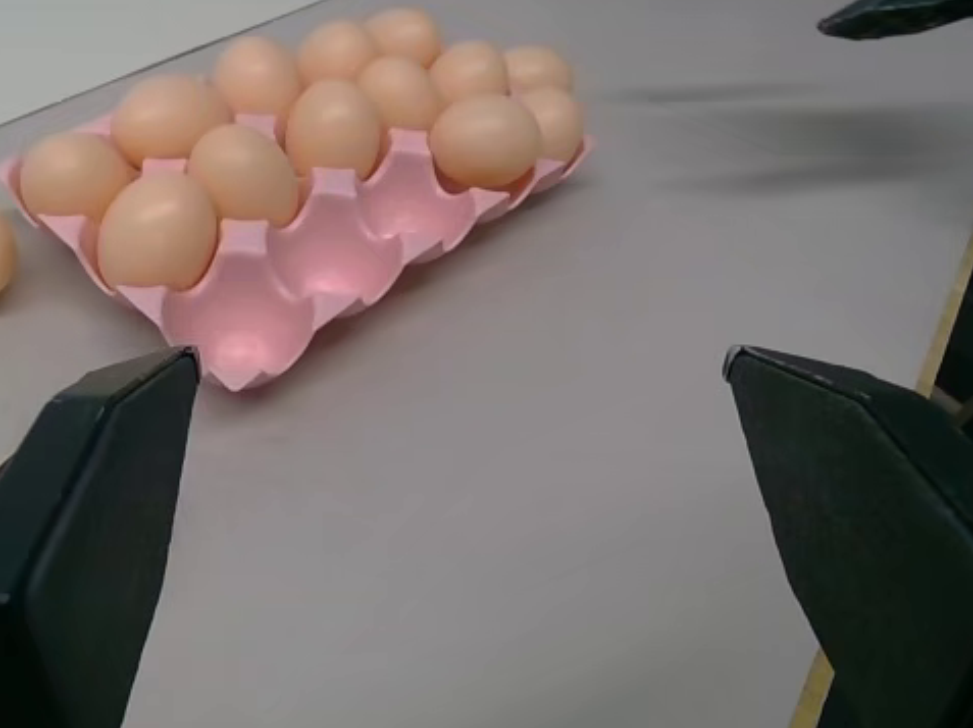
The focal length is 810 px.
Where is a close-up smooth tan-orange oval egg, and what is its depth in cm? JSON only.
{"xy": [239, 166], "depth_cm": 28.4}
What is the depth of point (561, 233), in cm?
36.7
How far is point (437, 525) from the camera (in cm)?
25.0
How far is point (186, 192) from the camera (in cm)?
27.1
